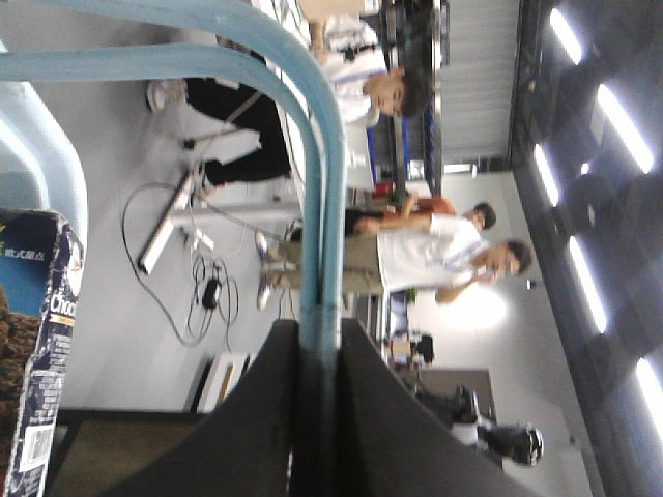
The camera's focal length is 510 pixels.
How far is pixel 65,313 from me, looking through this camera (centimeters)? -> 22.8cm
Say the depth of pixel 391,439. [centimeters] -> 7.3cm
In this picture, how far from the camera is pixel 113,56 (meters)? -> 0.136m
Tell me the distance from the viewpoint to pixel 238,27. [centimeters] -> 11.0cm
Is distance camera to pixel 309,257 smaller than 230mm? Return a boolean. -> true
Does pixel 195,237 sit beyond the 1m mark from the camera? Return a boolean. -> true
